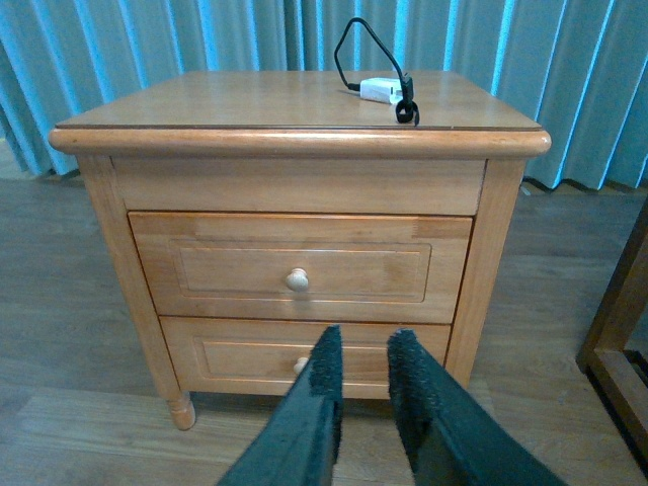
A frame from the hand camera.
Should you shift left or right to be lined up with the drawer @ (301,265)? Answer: Left
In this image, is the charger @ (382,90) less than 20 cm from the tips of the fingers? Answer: No
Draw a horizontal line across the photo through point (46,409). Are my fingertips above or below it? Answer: Above
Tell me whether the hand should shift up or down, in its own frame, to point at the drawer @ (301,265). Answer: Down
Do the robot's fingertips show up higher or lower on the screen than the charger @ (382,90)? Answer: Lower
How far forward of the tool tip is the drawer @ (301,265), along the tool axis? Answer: 31.4 cm
